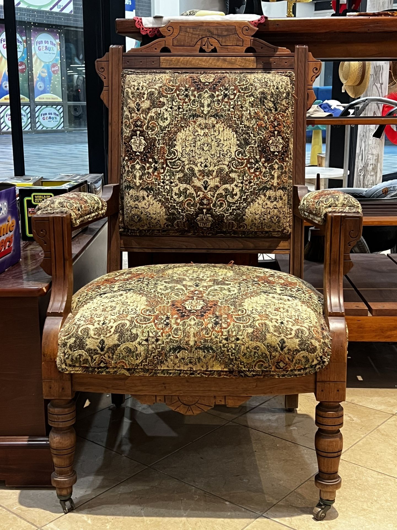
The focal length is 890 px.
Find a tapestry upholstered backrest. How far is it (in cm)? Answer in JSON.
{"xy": [206, 133], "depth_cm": 260.8}
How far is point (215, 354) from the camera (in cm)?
212.7
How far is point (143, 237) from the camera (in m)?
2.699
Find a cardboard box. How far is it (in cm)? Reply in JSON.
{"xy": [40, 196], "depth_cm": 269.3}
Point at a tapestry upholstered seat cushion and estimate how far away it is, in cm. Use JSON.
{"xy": [195, 323], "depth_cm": 213.3}
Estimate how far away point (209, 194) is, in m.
2.607
